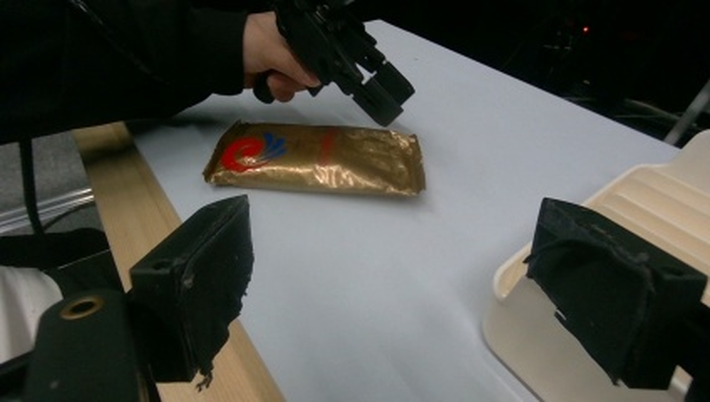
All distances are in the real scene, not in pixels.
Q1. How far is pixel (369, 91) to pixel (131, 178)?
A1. Approximately 24.8cm.

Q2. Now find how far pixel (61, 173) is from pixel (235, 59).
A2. The distance is about 130.0cm.

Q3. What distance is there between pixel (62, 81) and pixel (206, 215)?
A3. About 30.8cm.

